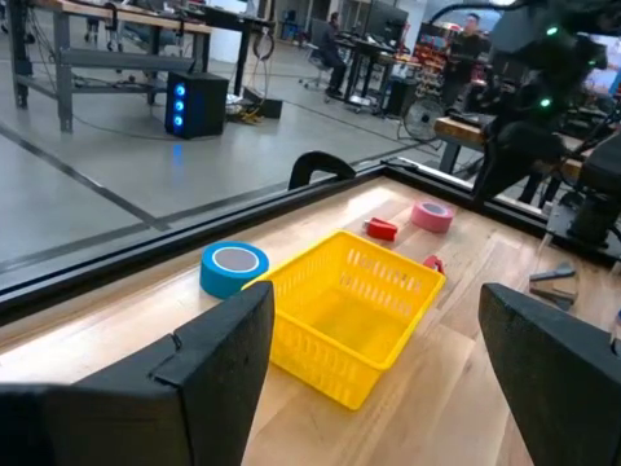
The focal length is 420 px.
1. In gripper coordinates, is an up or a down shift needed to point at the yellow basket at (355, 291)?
down
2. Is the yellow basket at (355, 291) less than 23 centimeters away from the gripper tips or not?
no
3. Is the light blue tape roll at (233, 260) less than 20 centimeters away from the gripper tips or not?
no
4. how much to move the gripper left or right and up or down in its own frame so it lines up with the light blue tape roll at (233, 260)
left by 10.6 centimeters / down by 9.0 centimeters
